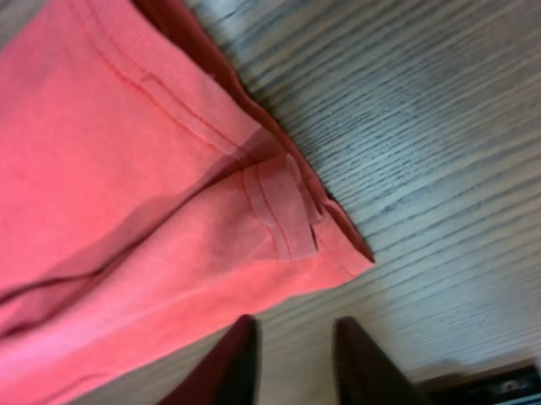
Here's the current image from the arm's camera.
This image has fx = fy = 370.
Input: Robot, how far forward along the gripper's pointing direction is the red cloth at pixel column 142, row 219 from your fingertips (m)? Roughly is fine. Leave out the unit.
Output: 0.08
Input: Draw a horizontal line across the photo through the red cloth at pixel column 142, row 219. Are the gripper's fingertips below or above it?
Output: below
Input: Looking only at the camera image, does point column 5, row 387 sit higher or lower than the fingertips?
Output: lower
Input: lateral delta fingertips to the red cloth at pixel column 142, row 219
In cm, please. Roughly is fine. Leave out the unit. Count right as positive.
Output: -7
